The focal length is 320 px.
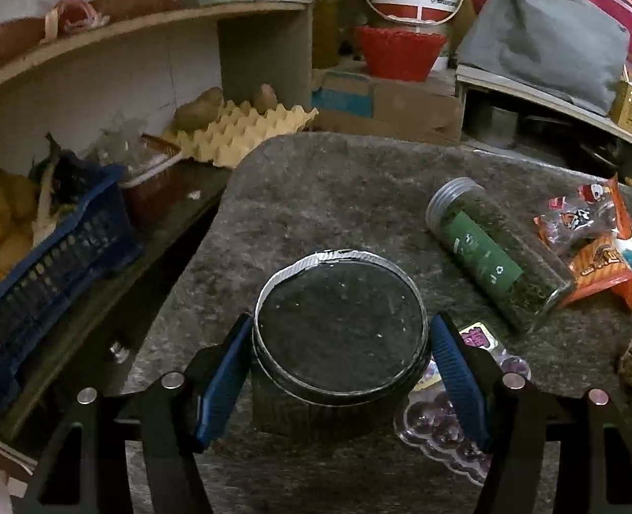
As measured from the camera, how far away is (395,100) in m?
0.61

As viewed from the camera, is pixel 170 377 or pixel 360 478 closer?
pixel 170 377

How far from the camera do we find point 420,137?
62.8cm

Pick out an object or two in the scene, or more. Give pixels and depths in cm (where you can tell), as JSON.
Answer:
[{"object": "pulp egg tray", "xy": [240, 129], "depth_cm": 60.6}, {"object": "counter", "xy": [342, 180], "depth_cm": 32.3}, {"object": "blue slotted plastic basket", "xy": [36, 283]}, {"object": "clear cylindrical bottle", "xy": [495, 247]}, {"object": "round dark jar", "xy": [342, 349], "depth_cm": 9.5}]

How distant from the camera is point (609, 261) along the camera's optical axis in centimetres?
16.6

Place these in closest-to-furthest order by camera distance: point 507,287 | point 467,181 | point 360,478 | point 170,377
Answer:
point 170,377 < point 360,478 < point 507,287 < point 467,181

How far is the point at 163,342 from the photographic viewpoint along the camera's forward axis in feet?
0.64

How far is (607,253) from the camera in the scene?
0.17 m

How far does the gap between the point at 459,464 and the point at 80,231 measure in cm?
40.4

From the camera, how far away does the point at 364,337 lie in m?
0.10

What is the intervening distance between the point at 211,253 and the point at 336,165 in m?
0.17

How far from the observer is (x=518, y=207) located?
290mm

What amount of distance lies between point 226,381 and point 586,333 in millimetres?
255

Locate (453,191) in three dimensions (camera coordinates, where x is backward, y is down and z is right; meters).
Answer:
(-0.229, -0.052, 0.109)

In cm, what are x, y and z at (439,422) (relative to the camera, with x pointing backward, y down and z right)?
(-14.4, 9.0, 6.4)

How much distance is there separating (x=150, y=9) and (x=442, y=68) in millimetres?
803

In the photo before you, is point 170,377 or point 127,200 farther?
point 127,200

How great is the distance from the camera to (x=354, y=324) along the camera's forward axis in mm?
100
